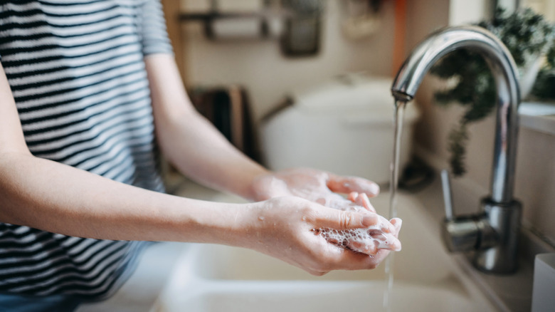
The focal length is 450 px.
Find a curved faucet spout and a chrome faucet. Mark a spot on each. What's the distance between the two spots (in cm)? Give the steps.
Curved faucet spout: at (502, 86), depth: about 53.1 cm
Chrome faucet: at (500, 199), depth: about 56.4 cm
Gap in the image plane: about 13.8 cm
Depth gap = 56.4 - 53.1 = 3.3 cm
Distance = sqrt(gap in the image plane^2 + depth gap^2) = sqrt(13.8^2 + 3.3^2) = 14.2 cm
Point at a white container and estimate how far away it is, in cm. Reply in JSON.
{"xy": [339, 130], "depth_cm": 89.6}
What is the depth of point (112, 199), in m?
0.432
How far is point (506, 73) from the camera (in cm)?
52.0
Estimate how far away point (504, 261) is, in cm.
58.0
